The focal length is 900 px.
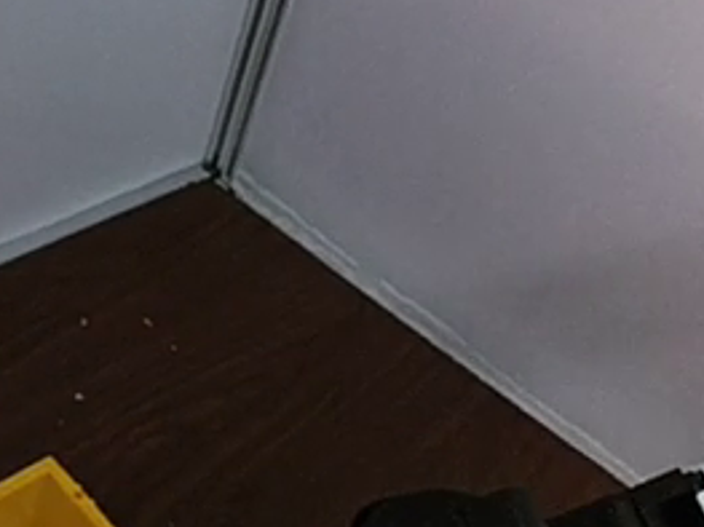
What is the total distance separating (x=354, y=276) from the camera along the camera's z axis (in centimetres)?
96.4

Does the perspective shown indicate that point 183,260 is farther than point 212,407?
Yes

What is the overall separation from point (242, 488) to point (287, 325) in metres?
0.204

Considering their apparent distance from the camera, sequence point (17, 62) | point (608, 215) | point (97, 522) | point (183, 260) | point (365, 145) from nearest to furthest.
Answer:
point (97, 522), point (17, 62), point (608, 215), point (183, 260), point (365, 145)

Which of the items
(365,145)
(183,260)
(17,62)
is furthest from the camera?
(365,145)

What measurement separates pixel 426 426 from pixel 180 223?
329 millimetres

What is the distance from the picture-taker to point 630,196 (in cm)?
78.8

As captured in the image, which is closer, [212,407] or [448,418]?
[212,407]

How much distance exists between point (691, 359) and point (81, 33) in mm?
631

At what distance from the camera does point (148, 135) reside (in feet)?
3.001

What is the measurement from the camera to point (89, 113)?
2.669ft

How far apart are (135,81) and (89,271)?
0.624 feet

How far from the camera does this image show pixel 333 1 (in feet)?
2.926

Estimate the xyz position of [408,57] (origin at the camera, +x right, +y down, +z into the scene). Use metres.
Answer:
(0.056, -0.202, 0.868)

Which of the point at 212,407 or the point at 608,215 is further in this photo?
the point at 608,215

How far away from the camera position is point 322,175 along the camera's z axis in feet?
3.213

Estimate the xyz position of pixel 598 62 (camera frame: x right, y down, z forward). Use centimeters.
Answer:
(21.8, -17.5, 76.1)

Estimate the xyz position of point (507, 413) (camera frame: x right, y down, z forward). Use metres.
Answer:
(0.149, 0.144, 0.850)

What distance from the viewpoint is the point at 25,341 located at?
72.5 centimetres

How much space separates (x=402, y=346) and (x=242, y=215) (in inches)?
8.93

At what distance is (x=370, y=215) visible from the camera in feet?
3.156

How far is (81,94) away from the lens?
79.0 centimetres

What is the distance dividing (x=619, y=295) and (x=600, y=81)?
204 mm
